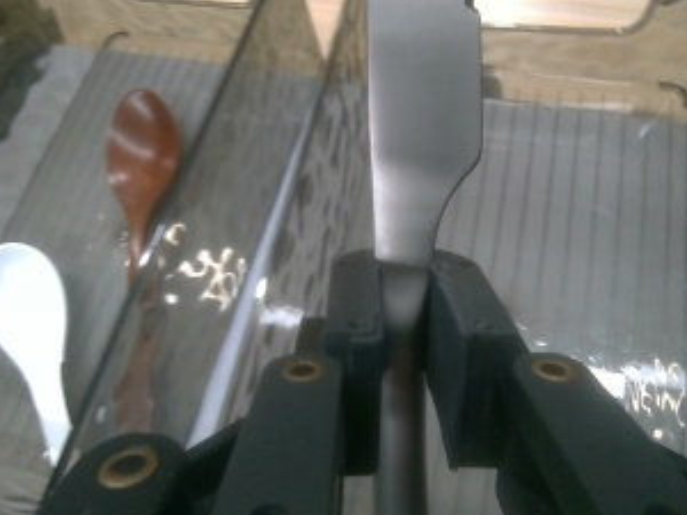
Operator: What's the camera-distance offset of the spot at pixel (170, 28) beyond the spot at pixel (571, 255)? Tell me briefly.
Robot: About 75 mm.
Operator: Estimate depth: the spot at pixel (5, 360). Tell me briefly.
Robot: 253 mm from the camera.
Operator: What's the camera's distance to the spot at pixel (390, 122)? Tell me briefly.
Robot: Depth: 82 mm.
Operator: Please verify whether the lens is less than 100 mm from the spot at pixel (672, 291).
Robot: nope
Operator: Depth order question: does the spot at pixel (220, 163) come after the spot at pixel (466, 223) going away from the camera?
Robot: nope
Operator: Taking depth into account, what's the distance between the spot at pixel (5, 360) and the spot at pixel (672, 291)? Tell me briefly.
Robot: Approximately 314 mm.
